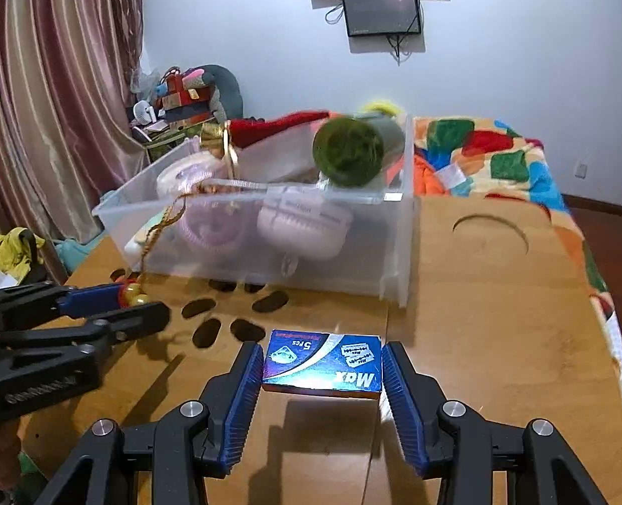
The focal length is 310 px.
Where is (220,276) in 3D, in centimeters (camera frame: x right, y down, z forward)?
(-6.7, 1.8, 22.4)

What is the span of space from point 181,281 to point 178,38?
2238mm

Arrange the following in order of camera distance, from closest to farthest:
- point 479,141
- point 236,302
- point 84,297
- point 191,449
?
1. point 191,449
2. point 84,297
3. point 236,302
4. point 479,141

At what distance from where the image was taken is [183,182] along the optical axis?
0.237 metres

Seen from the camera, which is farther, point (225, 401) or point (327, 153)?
point (327, 153)

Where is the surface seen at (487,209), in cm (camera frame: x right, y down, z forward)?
(16.5, -4.3, 25.6)

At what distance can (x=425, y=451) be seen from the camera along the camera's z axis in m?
0.060

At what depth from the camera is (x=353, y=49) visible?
4.778 ft

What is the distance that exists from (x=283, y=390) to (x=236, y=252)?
113 mm

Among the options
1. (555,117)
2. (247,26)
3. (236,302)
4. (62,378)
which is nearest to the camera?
(62,378)

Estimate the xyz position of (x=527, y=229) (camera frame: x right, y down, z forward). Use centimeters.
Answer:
(19.1, -2.4, 22.6)

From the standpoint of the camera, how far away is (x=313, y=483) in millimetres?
110

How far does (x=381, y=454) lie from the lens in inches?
4.61

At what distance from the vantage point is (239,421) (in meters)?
0.076

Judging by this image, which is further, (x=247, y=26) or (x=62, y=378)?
(x=247, y=26)

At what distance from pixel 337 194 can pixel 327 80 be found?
1.765 metres

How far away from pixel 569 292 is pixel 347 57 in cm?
174.9

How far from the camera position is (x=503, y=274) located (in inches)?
7.56

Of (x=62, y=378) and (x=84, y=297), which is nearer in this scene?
(x=62, y=378)

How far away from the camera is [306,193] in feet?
0.498

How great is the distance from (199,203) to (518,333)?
209mm

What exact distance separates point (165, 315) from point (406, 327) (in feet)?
0.467

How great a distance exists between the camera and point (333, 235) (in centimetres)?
16.7
